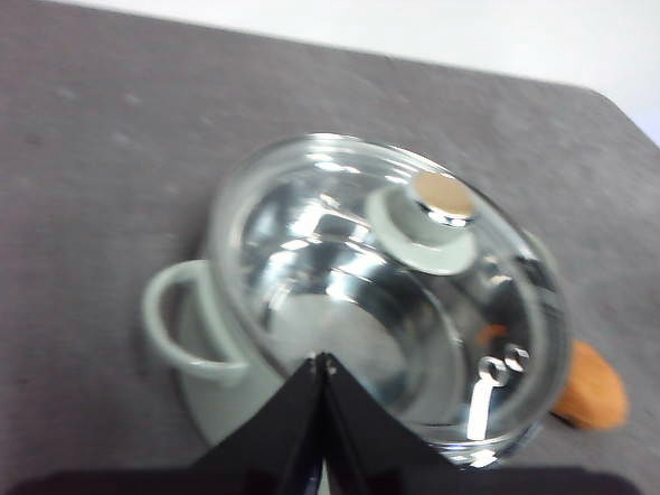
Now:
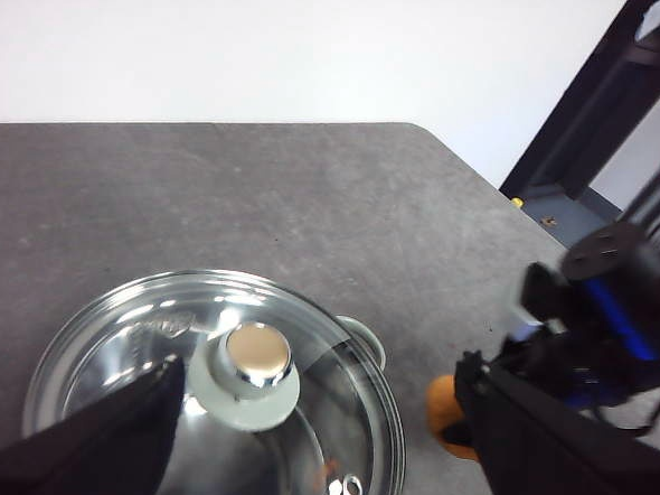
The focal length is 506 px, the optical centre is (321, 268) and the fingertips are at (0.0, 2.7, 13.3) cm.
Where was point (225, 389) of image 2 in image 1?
[401, 228]
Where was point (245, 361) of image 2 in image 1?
[429, 199]
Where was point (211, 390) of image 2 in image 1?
[388, 227]
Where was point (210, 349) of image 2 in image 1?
[392, 195]
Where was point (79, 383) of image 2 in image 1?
[255, 220]
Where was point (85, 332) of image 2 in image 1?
[276, 163]
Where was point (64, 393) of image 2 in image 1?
[249, 207]
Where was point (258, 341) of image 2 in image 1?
[444, 187]
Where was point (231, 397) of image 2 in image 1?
[405, 237]
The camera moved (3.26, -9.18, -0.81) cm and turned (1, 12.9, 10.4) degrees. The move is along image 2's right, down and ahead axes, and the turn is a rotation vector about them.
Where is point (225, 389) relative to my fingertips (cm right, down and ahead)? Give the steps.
Match in image 1: (401, 228)
Lens distortion: small
With the camera's turn undone = (401, 228) rotated by (-1, -12.9, -10.4) degrees = (279, 234)
Parallax in y = 234 - 389 = -155 px
Pixels from centre = 234 - 268 = -34 px
Depth = (focal length * move down - pixels from centre * move ahead) / parallax = (506 * (-9.18) - (-34) * (-0.81)) / (-155) = (-4645.08 - 27.54) / (-155) = -4672.62 / (-155) = 30.1 cm
Right of the camera = (x - centre x) * depth / focal length = (225 - 321) * 30.1 / 506 = -5.7 cm
Down from the camera = (y - centre y) * depth / focal length = (389 - 268) * 30.1 / 506 = 7.2 cm
From the fingertips = (right, down, depth) - fingertips = (-5.7, 7.2, 30.1) - (0.0, 2.7, 13.3) = (-5.7, 4.5, 16.8) cm
Would the fingertips close on that exact spot? no
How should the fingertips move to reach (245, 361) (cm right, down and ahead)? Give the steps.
Match in image 1: (429, 199)
Lens distortion: small
With the camera's turn undone = (429, 199) rotated by (-1, -12.9, -10.4) degrees = (301, 201)
Parallax in y = 201 - 361 = -160 px
Pixels from centre = 201 - 268 = -67 px
Depth = (focal length * move down - pixels from centre * move ahead) / parallax = (506 * (-9.18) - (-67) * (-0.81)) / (-160) = (-4645.08 - 54.27) / (-160) = -4699.35 / (-160) = 29.4 cm
Right of the camera = (x - centre x) * depth / focal length = (245 - 321) * 29.4 / 506 = -4.4 cm
Down from the camera = (y - centre y) * depth / focal length = (361 - 268) * 29.4 / 506 = 5.4 cm
From the fingertips = (right, down, depth) - fingertips = (-4.4, 5.4, 29.4) - (0.0, 2.7, 13.3) = (-4.4, 2.7, 16.1) cm
Would the fingertips close on that exact spot? no
